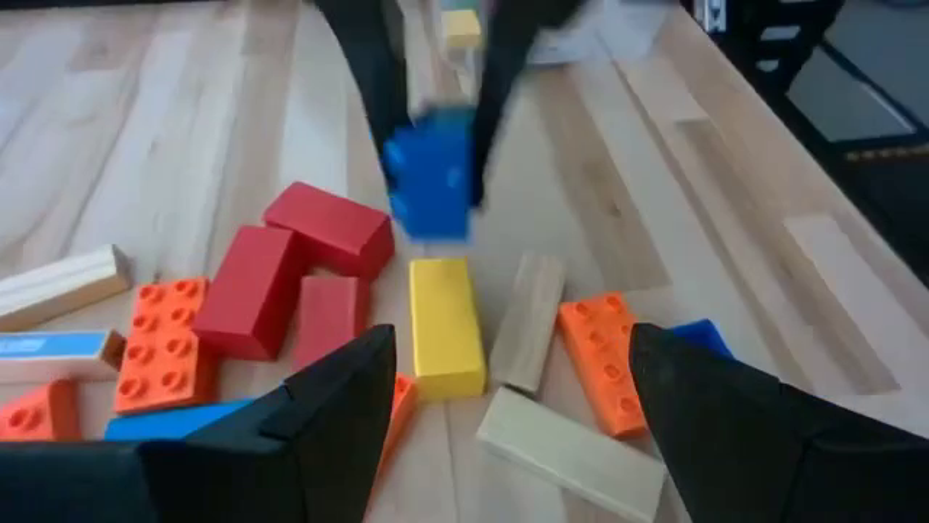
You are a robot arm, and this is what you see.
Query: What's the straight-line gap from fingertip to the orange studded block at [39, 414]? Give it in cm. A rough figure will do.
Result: 21
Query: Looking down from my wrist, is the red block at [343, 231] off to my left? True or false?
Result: true
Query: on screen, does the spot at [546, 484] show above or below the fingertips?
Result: below
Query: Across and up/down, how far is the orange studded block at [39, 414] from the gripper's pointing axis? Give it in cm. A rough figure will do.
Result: left: 18, down: 7
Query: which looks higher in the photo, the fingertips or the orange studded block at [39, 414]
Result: the fingertips
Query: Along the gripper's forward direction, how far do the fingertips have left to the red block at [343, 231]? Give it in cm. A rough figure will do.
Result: 13
